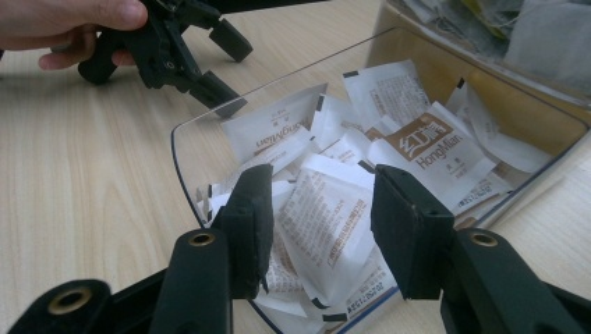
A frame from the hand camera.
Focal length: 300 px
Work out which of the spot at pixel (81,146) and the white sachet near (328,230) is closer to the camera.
The white sachet near (328,230)
